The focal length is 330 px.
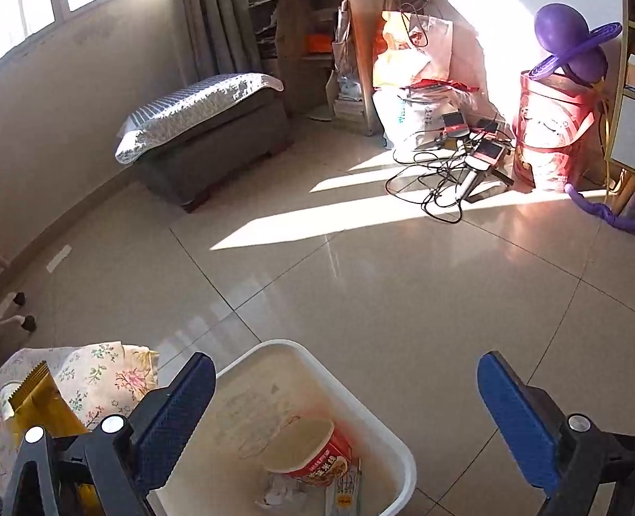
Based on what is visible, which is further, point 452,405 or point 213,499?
point 452,405

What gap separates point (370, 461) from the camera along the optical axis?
0.397 meters

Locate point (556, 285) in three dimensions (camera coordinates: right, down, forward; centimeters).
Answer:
(53.1, 5.9, 58.3)

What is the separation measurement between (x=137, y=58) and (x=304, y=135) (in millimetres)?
1035

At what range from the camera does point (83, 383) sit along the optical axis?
332mm

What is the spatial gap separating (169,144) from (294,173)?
46.9cm

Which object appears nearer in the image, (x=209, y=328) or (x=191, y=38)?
(x=209, y=328)

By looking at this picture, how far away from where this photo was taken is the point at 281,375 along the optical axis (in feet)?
1.168

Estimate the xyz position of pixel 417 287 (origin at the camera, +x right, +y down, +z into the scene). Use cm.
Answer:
(21.4, 6.3, 67.7)

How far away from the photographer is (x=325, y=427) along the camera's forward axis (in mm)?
391

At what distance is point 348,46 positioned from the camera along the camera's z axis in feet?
3.434

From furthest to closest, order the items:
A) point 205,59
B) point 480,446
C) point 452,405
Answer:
1. point 205,59
2. point 452,405
3. point 480,446

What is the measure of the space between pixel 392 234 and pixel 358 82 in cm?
75.0

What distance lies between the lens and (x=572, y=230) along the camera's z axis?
68.3 cm

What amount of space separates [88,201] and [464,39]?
1962 millimetres

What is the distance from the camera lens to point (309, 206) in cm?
99.3

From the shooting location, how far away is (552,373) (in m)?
0.452

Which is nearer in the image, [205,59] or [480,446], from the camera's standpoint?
[480,446]

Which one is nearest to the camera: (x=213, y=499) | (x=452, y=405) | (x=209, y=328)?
(x=213, y=499)

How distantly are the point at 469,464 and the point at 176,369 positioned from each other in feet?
2.023

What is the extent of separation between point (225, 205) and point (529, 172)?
1.027m

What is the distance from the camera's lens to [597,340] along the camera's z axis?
0.459m

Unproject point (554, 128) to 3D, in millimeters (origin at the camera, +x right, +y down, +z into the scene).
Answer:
(655, -376, 682)
